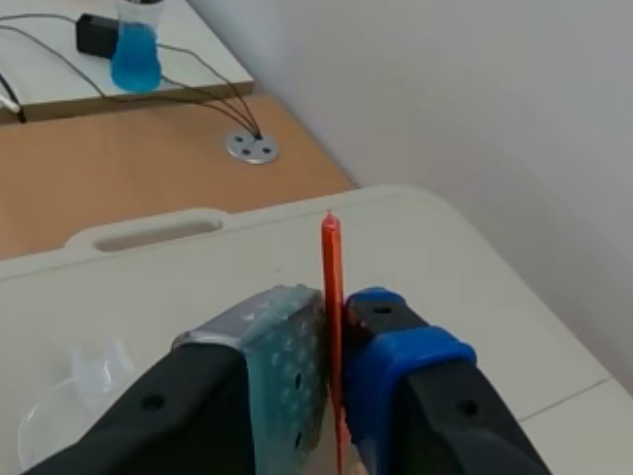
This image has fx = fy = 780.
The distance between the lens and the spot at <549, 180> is 79.2 centimeters.
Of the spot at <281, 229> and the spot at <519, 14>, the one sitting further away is the spot at <519, 14>.
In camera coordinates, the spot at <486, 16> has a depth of 82.2 centimeters.
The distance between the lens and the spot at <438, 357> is 10.1 centimeters.
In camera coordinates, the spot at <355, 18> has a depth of 101.6 centimeters.
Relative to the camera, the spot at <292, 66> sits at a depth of 117.0 centimeters.
